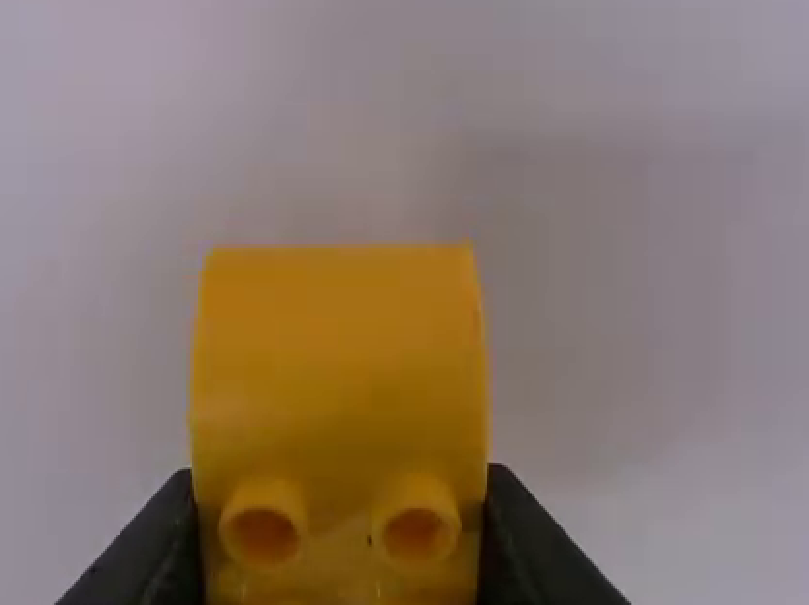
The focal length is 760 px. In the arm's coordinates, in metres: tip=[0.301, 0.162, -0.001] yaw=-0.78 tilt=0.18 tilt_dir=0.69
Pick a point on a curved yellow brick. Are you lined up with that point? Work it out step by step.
Curved yellow brick: pixel (338, 359)
Where the gripper would land: (345, 512)
Gap right in the image ≈ -0.001 m
Gap up in the image ≈ 0.025 m
Image right, in the arm's axes = (cos(yaw), sin(yaw)) = (cos(-0.78), sin(-0.78)) = (0.711, -0.703)
Image up, in the arm's axes = (-sin(yaw), cos(yaw)) = (0.703, 0.711)
Move = gap right × image right + gap up × image up = -0.001 × (0.711, -0.703) + 0.025 × (0.703, 0.711) = (0.017, 0.018) m
Target = tip + move = (0.301, 0.162) + (0.017, 0.018) = (0.318, 0.180) m
Length of the move = √(0.017² + 0.018²) = 0.025 m
Lined up (within 0.02 m)? 0.025 ≥ 0.02, so no
